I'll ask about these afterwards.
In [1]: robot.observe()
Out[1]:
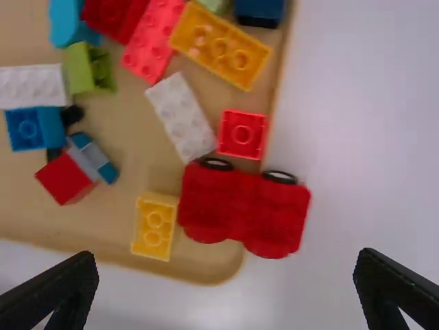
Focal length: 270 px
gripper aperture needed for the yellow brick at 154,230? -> about 32 millimetres
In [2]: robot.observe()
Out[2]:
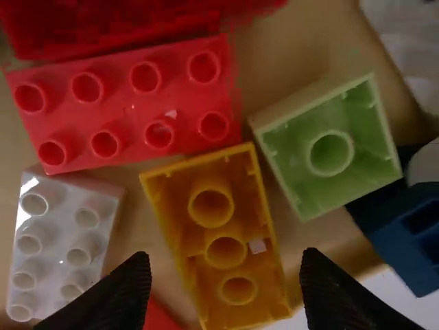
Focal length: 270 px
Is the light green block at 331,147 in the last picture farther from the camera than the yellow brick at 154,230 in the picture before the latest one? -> nope
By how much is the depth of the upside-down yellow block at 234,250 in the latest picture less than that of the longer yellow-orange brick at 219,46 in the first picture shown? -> 93 millimetres
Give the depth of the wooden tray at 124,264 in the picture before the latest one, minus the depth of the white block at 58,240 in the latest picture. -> 143 millimetres
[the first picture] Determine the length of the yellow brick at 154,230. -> about 52 millimetres
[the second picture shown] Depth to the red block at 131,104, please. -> about 78 millimetres
